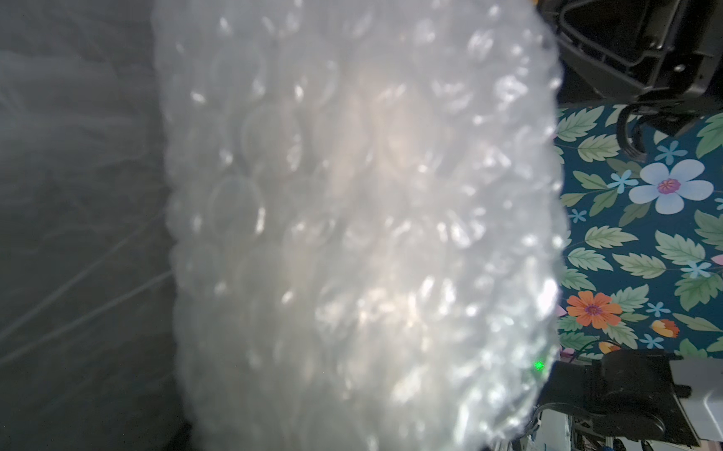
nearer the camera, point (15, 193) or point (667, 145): point (15, 193)
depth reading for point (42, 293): 0.056 m
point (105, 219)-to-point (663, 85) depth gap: 0.102 m
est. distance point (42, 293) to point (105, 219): 0.019 m
